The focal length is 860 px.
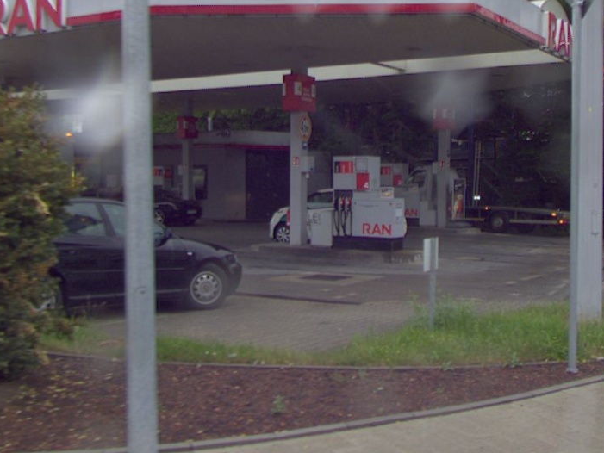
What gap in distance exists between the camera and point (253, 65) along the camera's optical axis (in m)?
23.4

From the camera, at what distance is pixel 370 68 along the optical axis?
25045 millimetres

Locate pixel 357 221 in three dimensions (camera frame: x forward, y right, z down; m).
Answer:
(18.93, 1.22, -0.11)

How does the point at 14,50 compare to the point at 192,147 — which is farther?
the point at 192,147

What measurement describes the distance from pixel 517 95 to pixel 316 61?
34.2 feet

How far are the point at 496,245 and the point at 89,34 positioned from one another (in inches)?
439

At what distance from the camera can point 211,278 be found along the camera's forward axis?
1110 centimetres

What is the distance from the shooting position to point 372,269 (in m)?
16.1

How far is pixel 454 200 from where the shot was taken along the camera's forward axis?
2682 cm

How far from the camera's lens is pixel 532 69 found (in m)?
24.3

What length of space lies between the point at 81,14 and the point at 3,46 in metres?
4.01

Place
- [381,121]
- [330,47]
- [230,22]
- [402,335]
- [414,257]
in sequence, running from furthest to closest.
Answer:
[381,121] → [330,47] → [414,257] → [230,22] → [402,335]

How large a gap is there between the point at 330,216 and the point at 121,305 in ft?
28.3

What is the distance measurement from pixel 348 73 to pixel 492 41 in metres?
6.86

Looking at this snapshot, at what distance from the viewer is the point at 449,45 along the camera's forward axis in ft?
64.8

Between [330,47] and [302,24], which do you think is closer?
[302,24]

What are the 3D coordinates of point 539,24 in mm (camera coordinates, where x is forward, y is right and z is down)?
(19421, 5441, -4446)

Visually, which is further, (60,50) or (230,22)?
(60,50)

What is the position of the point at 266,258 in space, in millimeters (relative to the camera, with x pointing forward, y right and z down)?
(17881, -726, 650)

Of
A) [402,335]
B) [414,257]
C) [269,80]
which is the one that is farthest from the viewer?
[269,80]

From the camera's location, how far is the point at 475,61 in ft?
76.5

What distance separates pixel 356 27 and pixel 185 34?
3689 mm

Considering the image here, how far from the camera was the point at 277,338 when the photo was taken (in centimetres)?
864
